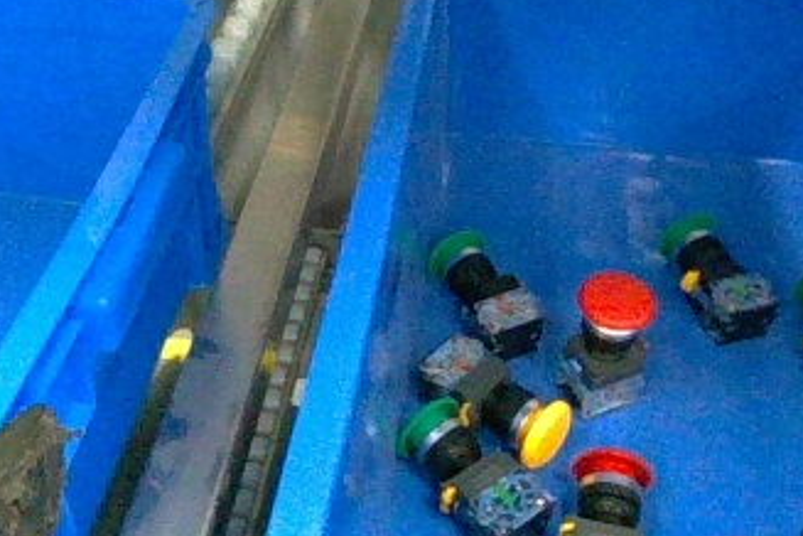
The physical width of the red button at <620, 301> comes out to 1.7 in.
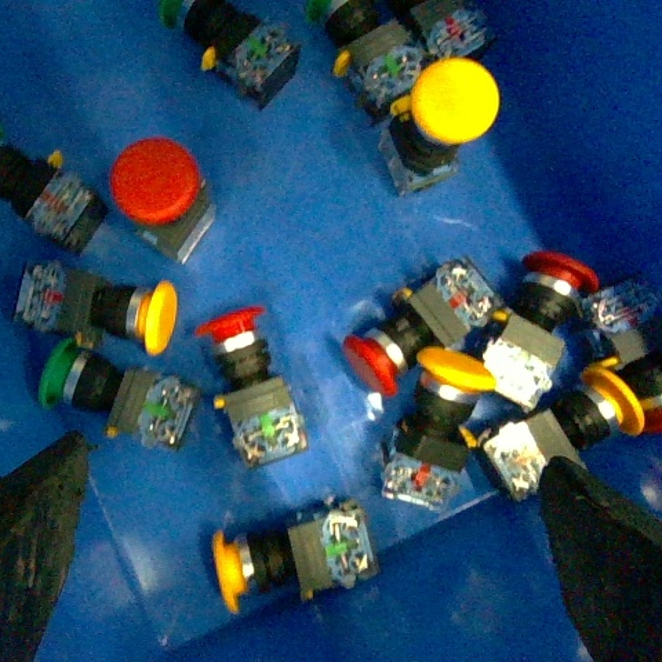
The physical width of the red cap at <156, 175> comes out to 1.5 in.
